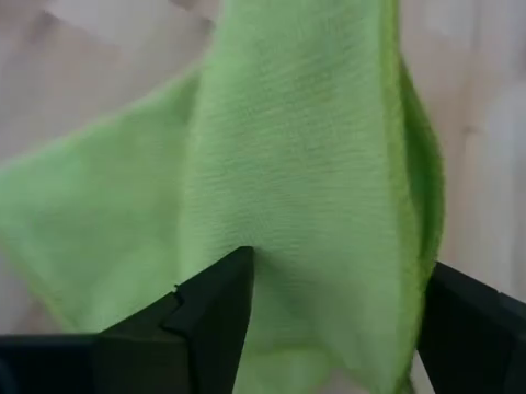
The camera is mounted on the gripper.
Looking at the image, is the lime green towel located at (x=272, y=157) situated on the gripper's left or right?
Left.

